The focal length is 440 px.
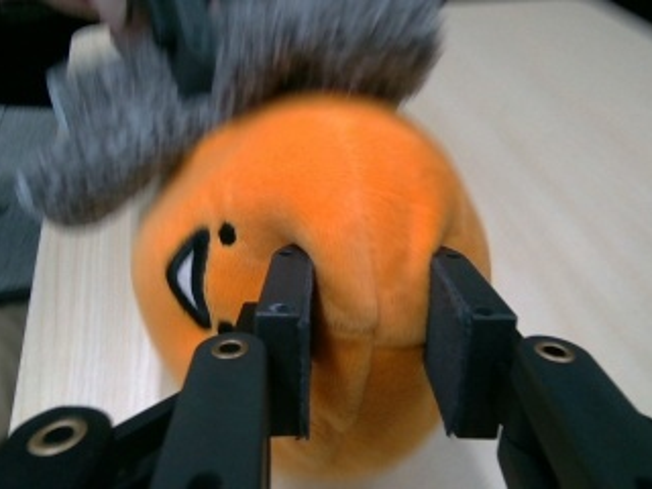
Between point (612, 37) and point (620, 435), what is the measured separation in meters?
0.56

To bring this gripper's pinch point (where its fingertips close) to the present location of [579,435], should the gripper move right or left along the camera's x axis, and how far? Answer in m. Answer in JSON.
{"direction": "right", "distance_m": 0.022}

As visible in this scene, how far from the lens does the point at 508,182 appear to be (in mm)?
303

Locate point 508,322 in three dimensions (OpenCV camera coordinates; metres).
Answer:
(0.030, 0.013, 0.073)

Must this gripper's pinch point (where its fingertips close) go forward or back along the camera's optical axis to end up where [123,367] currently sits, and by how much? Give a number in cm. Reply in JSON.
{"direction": "forward", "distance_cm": 8.8}

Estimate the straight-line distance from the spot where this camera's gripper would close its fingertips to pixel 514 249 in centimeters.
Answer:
18.1

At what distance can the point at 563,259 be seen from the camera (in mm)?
257

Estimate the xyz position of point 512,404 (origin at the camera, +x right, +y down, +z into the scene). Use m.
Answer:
(0.030, 0.026, 0.072)

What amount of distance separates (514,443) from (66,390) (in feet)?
0.63

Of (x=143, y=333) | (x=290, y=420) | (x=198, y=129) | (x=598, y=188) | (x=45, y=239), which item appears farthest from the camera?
(x=598, y=188)

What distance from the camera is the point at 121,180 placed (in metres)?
0.14

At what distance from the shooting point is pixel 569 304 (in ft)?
0.78

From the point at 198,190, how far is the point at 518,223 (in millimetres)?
217

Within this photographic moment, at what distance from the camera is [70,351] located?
0.670 feet

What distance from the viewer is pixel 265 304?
0.244 ft

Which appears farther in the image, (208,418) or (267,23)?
(267,23)

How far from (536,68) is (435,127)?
0.16 m

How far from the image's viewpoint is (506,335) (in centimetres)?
7.3

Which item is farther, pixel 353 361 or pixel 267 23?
pixel 267 23

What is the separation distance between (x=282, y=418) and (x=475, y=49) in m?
0.46

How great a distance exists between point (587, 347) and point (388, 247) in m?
0.18

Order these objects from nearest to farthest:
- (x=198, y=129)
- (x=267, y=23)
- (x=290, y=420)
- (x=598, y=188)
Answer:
(x=290, y=420), (x=267, y=23), (x=198, y=129), (x=598, y=188)

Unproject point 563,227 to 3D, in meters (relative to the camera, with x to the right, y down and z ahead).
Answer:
(0.148, -0.011, 0.276)

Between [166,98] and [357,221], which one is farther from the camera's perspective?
[166,98]

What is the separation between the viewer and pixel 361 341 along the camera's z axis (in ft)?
0.29

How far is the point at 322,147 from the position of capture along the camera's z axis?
0.12 meters

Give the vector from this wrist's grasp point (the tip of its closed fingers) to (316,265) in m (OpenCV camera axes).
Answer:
(-0.010, -0.002, -0.022)
